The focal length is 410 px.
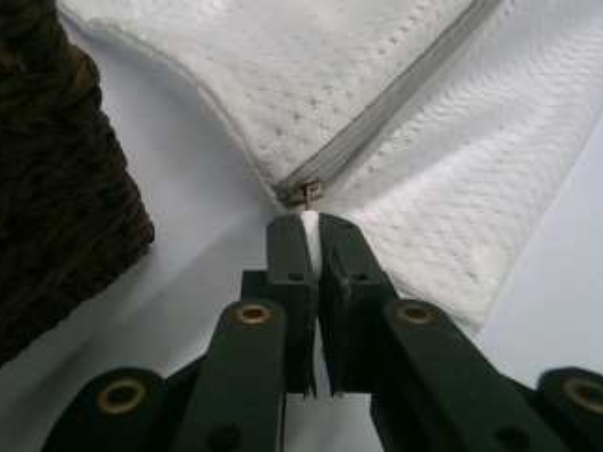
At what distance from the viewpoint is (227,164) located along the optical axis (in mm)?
133

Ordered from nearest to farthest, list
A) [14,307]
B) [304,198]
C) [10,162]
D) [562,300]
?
1. [10,162]
2. [14,307]
3. [304,198]
4. [562,300]

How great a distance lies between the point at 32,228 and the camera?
7.3 centimetres

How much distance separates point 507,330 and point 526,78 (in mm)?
109

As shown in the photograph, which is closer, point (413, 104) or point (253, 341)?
point (253, 341)

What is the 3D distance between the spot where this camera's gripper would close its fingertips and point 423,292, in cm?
3.7

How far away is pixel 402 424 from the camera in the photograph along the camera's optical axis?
65 millimetres

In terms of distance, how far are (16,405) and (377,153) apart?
11.8cm

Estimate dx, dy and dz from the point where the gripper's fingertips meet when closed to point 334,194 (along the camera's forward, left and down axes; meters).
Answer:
(0.002, -0.009, -0.016)

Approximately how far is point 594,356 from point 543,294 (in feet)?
0.066

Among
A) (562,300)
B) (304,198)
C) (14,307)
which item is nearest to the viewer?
(14,307)

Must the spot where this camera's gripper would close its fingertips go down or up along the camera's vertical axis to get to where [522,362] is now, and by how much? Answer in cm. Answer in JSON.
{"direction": "down", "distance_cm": 3.0}

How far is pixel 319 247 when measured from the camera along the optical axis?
0.305ft

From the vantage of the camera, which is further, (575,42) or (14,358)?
(575,42)

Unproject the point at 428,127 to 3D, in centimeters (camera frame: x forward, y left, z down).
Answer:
(14.3, -4.3, -3.4)

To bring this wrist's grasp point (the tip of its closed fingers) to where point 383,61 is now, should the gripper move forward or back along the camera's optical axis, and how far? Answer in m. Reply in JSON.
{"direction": "forward", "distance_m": 0.020}

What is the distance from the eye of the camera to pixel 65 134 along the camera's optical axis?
65 millimetres

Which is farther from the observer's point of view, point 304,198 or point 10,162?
point 304,198

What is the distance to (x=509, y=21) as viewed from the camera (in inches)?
7.26

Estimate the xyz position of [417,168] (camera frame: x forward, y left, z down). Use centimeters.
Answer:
(13.4, -3.6, -1.8)

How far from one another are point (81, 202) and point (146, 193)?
45 millimetres

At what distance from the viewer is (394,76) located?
136mm

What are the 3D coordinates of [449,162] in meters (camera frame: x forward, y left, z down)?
(0.145, -0.050, -0.022)

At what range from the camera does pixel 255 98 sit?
0.113 meters

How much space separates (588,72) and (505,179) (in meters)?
0.079

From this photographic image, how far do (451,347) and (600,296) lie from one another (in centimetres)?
9.7

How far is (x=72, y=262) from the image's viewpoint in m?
0.087
